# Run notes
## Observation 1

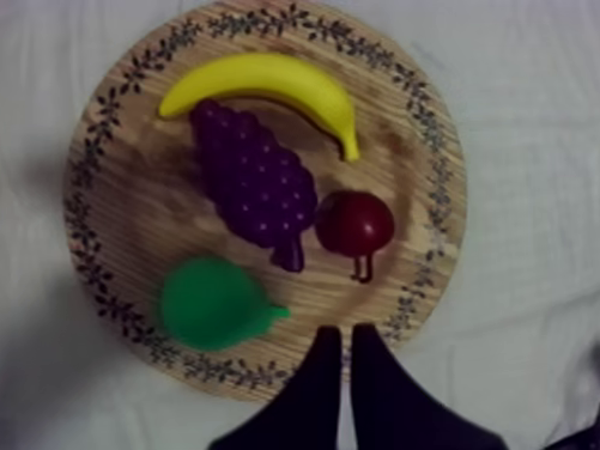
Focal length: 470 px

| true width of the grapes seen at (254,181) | 0.065 m. |
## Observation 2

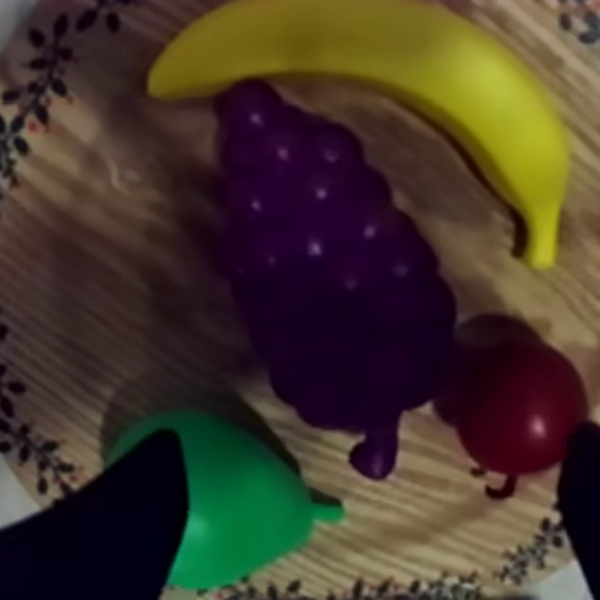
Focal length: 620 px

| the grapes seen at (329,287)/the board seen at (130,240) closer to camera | The grapes. |
